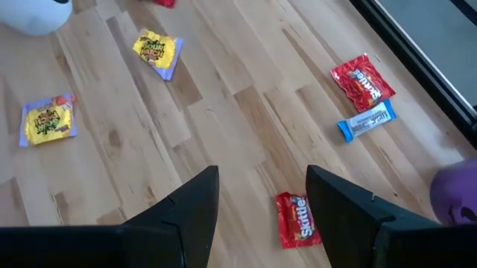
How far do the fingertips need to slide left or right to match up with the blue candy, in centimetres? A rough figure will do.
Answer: 17 to the right
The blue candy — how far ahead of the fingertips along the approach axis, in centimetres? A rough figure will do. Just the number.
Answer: 25
